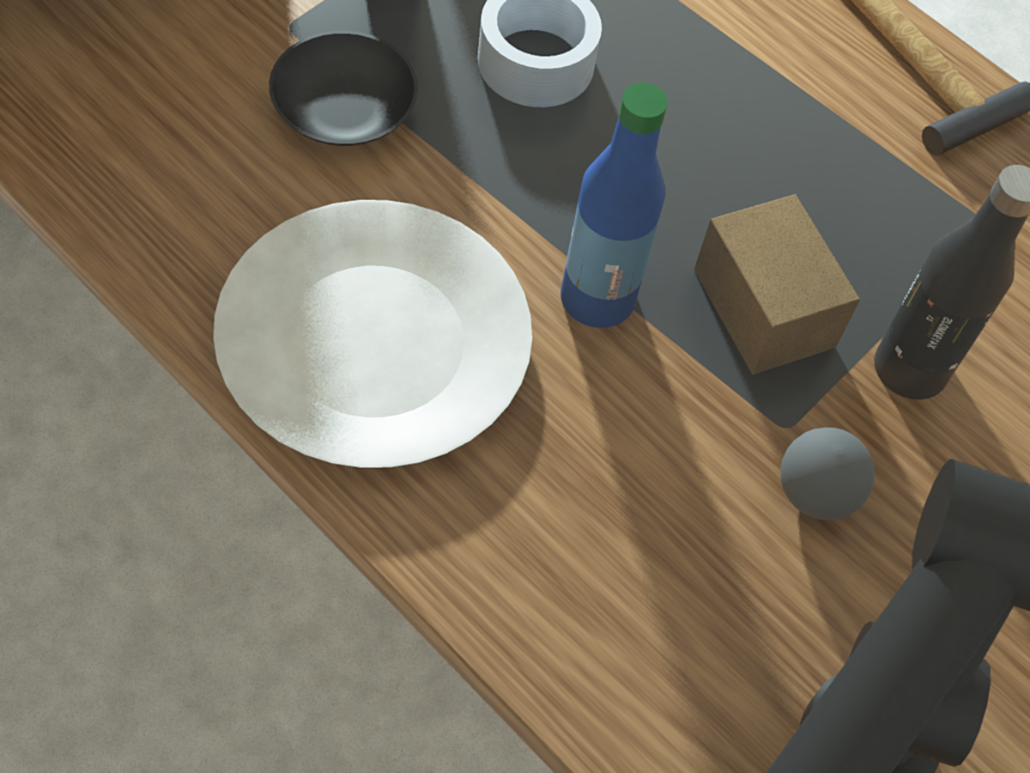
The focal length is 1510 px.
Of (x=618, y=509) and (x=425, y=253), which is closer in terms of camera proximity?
(x=618, y=509)

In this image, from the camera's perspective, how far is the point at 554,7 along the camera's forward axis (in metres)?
1.303

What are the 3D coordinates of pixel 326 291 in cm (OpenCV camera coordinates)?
(-14.6, -7.3, 116.6)

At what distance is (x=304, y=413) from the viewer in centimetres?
110.4

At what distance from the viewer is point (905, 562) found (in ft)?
3.595

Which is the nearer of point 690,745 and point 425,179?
point 690,745

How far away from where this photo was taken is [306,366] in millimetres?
1131

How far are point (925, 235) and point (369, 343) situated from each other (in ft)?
1.549

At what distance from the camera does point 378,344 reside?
1146 millimetres

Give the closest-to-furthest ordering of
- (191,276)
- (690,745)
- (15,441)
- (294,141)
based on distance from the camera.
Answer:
(690,745) → (191,276) → (294,141) → (15,441)

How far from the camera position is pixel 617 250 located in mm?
1087

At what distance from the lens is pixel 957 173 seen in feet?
4.226

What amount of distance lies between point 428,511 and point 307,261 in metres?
0.229

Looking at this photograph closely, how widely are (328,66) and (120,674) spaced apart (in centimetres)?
97.4

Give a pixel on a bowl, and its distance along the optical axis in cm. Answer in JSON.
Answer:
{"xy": [343, 88], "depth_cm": 127.2}

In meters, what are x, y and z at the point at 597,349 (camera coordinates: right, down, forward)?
(0.064, -0.029, 1.166)

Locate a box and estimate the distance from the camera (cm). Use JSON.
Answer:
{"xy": [775, 283], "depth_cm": 112.7}

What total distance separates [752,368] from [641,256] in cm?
13.4

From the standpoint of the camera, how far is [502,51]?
124.9 centimetres
